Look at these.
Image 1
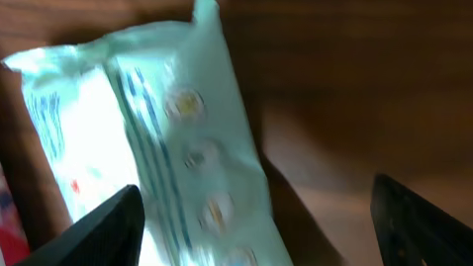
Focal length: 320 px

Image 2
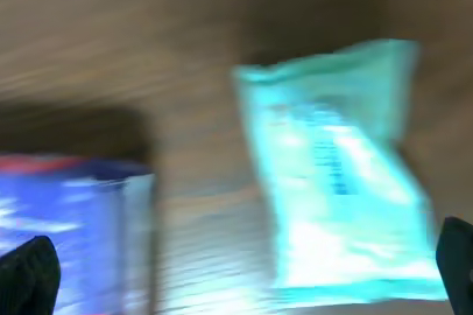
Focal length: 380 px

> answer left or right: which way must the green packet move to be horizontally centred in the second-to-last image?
Right
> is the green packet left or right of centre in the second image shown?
Right
